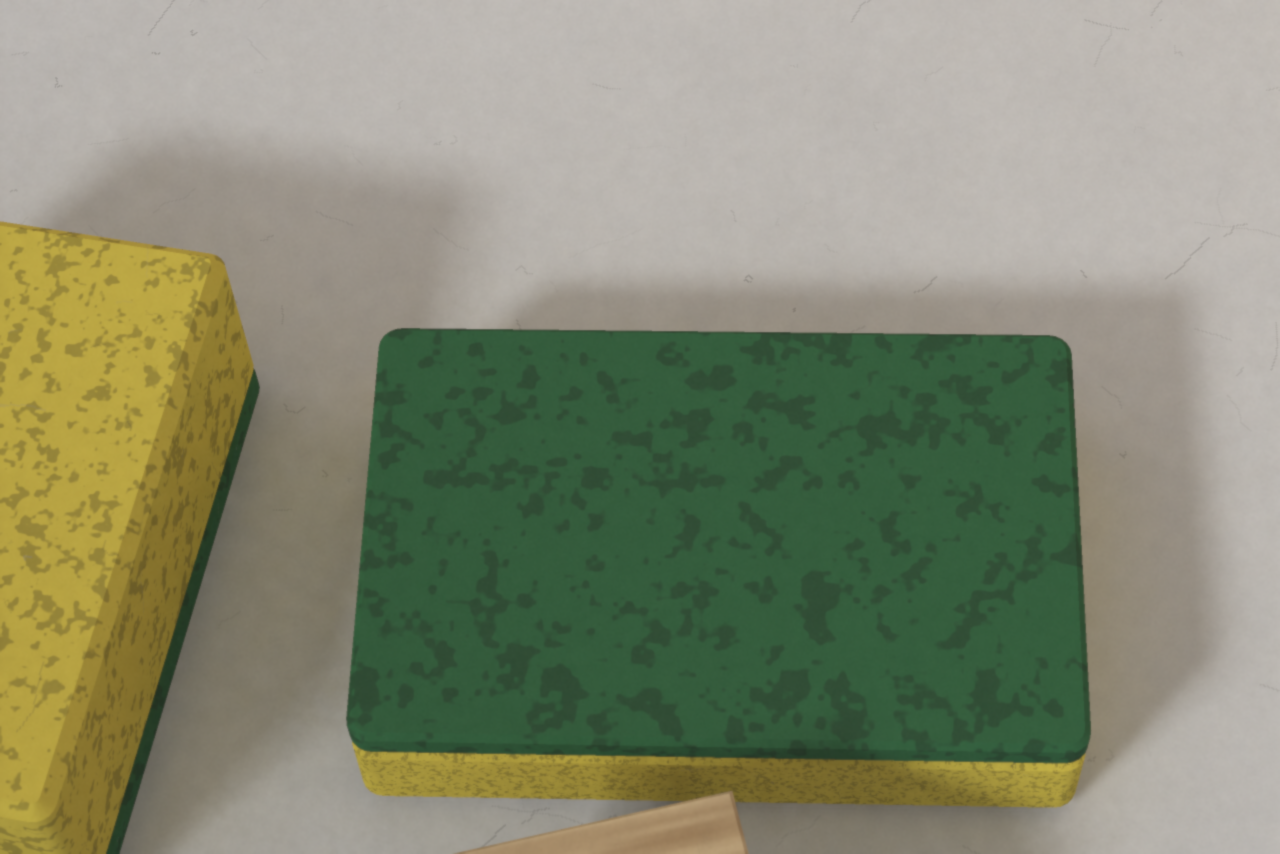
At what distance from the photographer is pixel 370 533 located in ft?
1.428

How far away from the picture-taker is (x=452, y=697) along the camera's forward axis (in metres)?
0.421

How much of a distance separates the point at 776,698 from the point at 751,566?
2.2 centimetres

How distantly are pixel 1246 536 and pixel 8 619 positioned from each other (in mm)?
194

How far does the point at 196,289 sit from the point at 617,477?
0.071m

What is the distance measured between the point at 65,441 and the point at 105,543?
1.9 cm

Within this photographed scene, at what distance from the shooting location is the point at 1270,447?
466 mm

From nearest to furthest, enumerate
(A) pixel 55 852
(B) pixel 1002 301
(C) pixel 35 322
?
(A) pixel 55 852 → (C) pixel 35 322 → (B) pixel 1002 301

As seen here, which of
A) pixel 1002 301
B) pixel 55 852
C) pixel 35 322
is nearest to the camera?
pixel 55 852

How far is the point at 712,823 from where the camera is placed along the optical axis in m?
0.393

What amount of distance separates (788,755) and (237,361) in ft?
0.366

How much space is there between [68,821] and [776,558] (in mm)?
111

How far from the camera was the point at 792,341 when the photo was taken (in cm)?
45.0

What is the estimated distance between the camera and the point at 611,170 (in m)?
0.496

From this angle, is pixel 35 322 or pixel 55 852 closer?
pixel 55 852

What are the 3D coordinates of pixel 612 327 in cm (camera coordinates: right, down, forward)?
(-0.5, -1.7, 48.1)

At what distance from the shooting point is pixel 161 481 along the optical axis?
427 millimetres

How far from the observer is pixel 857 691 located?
420 mm

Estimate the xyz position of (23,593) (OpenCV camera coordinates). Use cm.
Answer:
(-8.9, 2.4, 41.4)

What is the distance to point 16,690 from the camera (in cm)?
40.7

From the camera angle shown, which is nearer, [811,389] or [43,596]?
[43,596]

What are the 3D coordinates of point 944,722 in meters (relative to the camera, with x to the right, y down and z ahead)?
(0.044, 0.043, 0.417)
